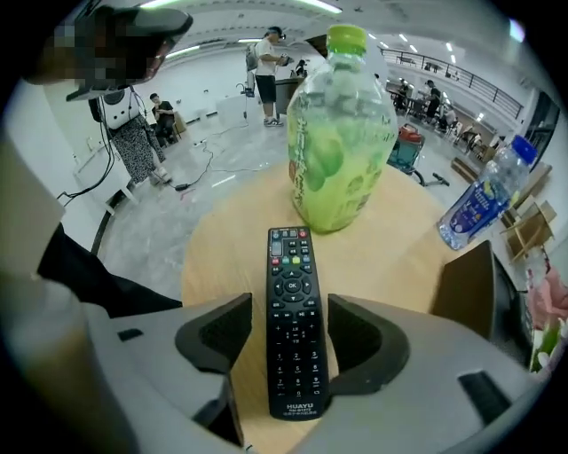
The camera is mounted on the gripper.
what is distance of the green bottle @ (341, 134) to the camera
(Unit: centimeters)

Approximately 7.5 cm.

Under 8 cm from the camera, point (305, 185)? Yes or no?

No.

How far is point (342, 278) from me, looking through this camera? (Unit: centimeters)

That's 14.0 cm.

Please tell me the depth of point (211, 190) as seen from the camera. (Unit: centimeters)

I'd estimate 99.1 cm.

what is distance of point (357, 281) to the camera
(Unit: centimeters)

It's 13.6 cm away.

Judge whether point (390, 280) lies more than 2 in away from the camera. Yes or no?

Yes.

